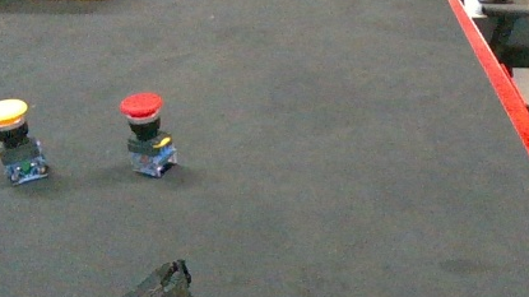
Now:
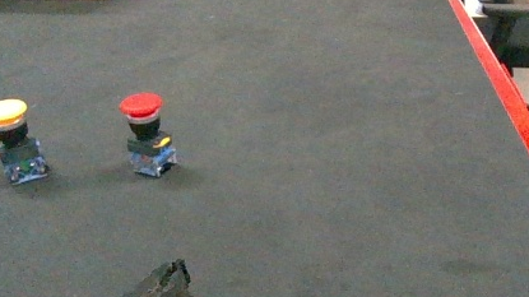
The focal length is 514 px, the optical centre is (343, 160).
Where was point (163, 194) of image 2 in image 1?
[164, 194]
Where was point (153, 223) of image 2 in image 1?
[153, 223]
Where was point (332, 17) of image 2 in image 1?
[331, 17]
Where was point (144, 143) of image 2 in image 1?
[145, 143]
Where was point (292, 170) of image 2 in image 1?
[292, 170]
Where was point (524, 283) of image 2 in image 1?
[524, 283]
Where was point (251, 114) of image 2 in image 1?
[251, 114]
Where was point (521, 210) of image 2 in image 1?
[521, 210]
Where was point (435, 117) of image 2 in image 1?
[435, 117]
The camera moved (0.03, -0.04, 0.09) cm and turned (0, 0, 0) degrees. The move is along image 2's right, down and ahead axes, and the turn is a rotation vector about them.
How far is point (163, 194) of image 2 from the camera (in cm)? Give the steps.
Same point in image 1: (164, 194)
Lens distortion: small
With the camera's turn undone = (164, 194) rotated by (0, 0, 0) degrees = (164, 194)
Shift in x = 164 − 163 = 1 px, too small to triangulate
Estimated depth ≈ 49.9 cm
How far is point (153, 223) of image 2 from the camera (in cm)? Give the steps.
Same point in image 1: (153, 223)
Lens distortion: small
With the camera's turn undone = (153, 223) rotated by (0, 0, 0) degrees = (153, 223)
Shift in x = 153 − 153 = 0 px, too small to triangulate
Estimated depth ≈ 46.1 cm
